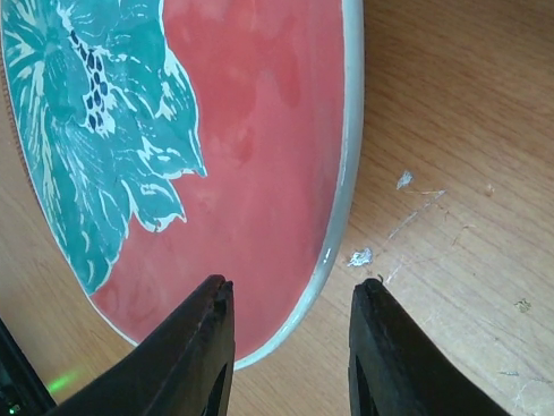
<question>What is the two-direction offset between the gripper axis and the teal flower?</question>
<answer>left 84 millimeters, up 1 millimeter</answer>
<question>camera to the teal flower distance pls</question>
<answer>approximately 191 millimeters</answer>
<question>Relative to my gripper, is the plate at pixel (156, 130) on the left or the right?</question>
<answer>left</answer>
